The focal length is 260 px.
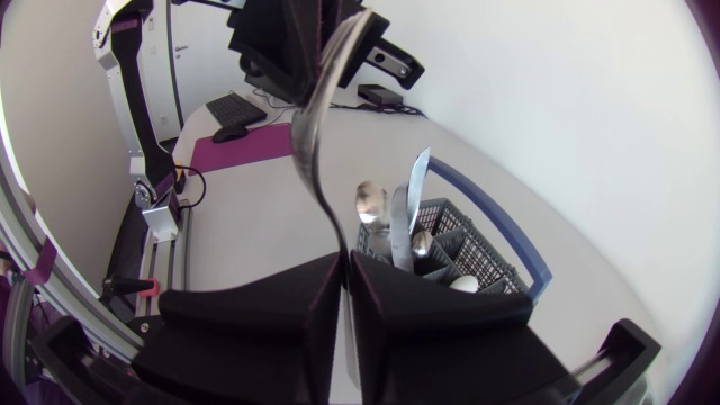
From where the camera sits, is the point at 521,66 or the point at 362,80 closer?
the point at 521,66

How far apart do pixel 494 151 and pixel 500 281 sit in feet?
2.066

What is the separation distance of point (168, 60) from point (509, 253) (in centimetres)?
304.2

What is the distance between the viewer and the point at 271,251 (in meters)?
0.428

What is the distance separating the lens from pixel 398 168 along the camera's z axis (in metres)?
0.678

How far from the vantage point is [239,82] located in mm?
2345

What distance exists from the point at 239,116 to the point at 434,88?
0.791 m

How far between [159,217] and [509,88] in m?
0.953

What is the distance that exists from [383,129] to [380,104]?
0.243 meters

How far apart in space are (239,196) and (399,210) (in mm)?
437

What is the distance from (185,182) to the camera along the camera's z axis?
1.873ft

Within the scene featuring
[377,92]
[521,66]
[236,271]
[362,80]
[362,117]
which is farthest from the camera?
[362,80]

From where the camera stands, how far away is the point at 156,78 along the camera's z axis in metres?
1.955

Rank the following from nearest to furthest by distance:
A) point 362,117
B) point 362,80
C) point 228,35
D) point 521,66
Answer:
1. point 521,66
2. point 362,117
3. point 362,80
4. point 228,35

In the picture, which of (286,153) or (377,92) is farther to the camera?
(377,92)

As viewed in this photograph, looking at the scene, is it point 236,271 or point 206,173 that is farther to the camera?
point 206,173

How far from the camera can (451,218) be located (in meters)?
0.370

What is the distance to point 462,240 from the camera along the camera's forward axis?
35.0 centimetres

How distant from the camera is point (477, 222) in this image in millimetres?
518

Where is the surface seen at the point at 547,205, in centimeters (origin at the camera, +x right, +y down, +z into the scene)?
(57.3, 4.5, 58.0)

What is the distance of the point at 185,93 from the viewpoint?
7.187 feet

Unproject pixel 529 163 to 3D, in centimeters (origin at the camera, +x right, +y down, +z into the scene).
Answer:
(54.7, -7.9, 63.9)

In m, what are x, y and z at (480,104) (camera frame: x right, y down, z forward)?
(0.451, -0.295, 0.764)
